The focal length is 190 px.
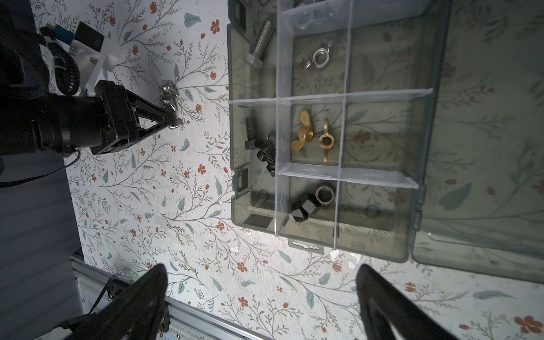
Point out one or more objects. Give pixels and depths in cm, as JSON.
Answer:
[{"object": "lid", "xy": [485, 147], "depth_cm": 18.2}]

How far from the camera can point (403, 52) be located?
7.64 inches

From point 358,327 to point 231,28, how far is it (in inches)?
15.41

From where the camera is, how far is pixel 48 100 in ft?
0.651

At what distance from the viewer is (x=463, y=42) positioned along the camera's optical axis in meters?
0.176

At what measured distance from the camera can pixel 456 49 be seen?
7.05 inches

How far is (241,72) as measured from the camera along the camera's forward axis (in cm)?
23.9

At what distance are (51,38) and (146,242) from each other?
0.356m

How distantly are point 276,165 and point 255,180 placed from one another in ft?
0.277

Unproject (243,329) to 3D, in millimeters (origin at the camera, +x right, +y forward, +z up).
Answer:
(-35, 345, -277)

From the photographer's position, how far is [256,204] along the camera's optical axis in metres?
0.291

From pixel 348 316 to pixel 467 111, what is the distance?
0.269m

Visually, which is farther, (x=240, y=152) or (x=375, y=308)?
(x=240, y=152)

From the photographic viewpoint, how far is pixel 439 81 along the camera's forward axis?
0.158m

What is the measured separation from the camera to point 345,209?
24.1 cm

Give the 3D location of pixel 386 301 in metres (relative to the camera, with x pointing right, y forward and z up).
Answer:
(0.050, 0.076, -0.051)

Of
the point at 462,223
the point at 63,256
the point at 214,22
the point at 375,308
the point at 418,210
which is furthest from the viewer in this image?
the point at 63,256

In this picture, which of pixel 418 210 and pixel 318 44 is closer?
pixel 418 210
